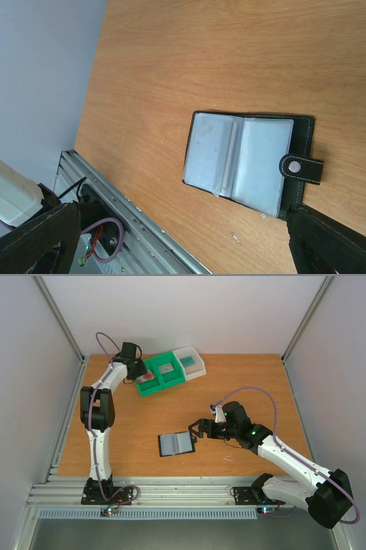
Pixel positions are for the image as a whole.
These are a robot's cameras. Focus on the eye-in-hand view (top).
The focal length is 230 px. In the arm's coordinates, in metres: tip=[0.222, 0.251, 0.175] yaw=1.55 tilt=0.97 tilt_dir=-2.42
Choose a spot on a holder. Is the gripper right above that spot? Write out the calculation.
Holder: at (244, 163)
Where the gripper would land: (306, 197)
Error right in the picture ≈ -0.057 m
Error up in the picture ≈ 0.035 m
Picture right, in the arm's axes = (cos(yaw), sin(yaw)) = (cos(1.55), sin(1.55)) = (0.021, 1.000)
Picture up, in the arm's axes = (-sin(yaw), cos(yaw)) = (-1.000, 0.021)
Move = error right × picture right + error up × picture up = -0.057 × (0.021, 1.000) + 0.035 × (-1.000, 0.021) = (-0.036, -0.056) m
Goal = tip + move = (0.222, 0.251) + (-0.036, -0.056) = (0.186, 0.195) m
Length of the move = √((-0.036)² + (-0.056)²) = 0.067 m
Lined up (within 0.02 m)? 0.067 ≥ 0.02, so no
